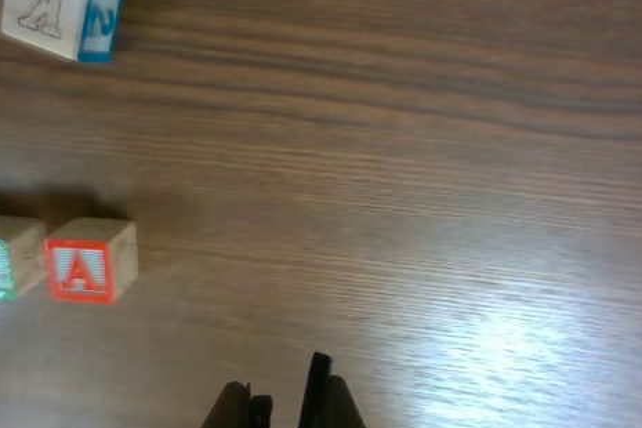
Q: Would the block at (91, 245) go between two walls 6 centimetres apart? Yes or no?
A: yes
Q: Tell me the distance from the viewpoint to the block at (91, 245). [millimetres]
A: 193 millimetres
